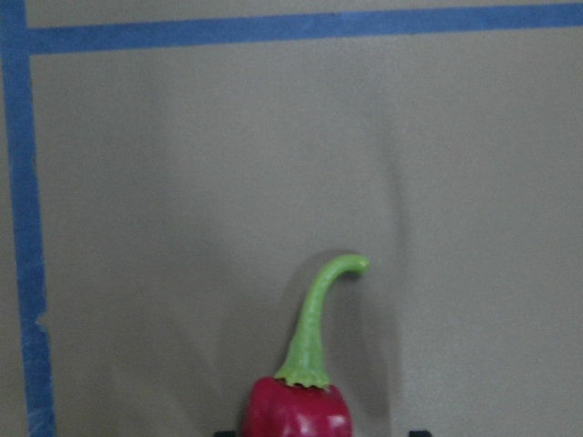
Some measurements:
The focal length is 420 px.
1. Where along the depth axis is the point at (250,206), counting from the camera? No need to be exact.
Around 16 cm.
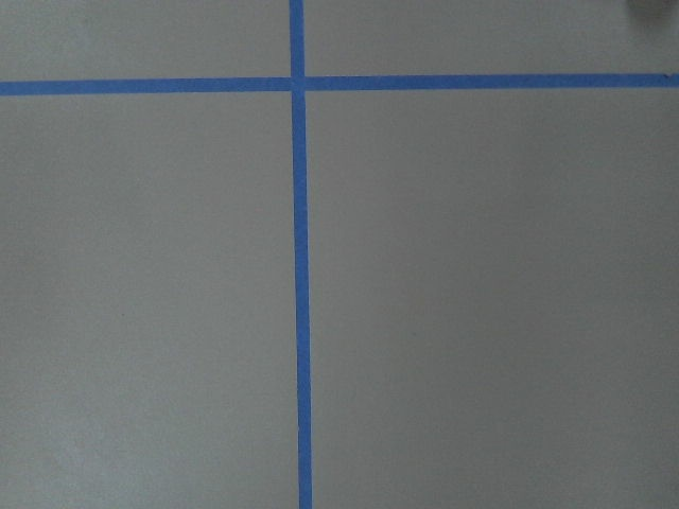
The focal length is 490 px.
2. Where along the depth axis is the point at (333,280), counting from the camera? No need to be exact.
Around 37 cm.
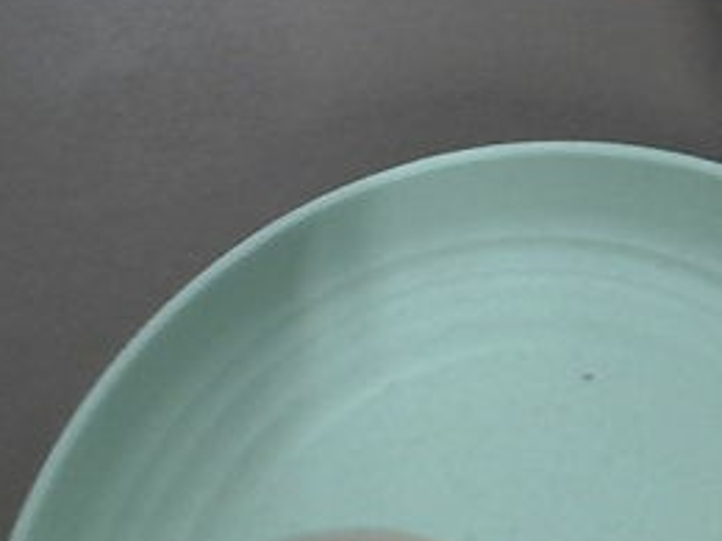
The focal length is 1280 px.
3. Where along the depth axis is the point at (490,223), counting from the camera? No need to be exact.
Around 27 cm.
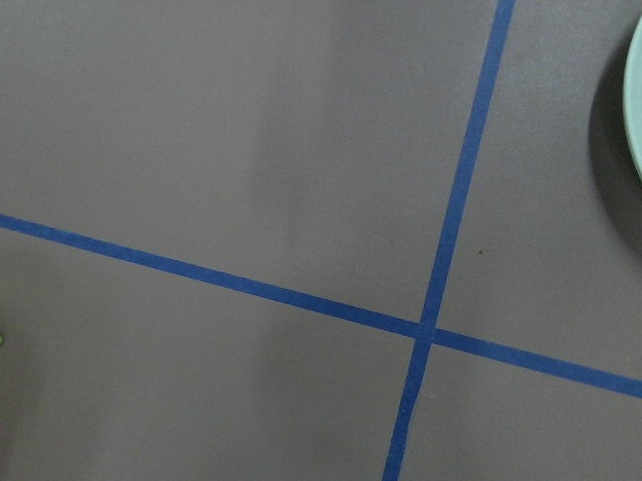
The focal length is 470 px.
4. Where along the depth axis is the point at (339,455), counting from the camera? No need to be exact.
Around 31 cm.
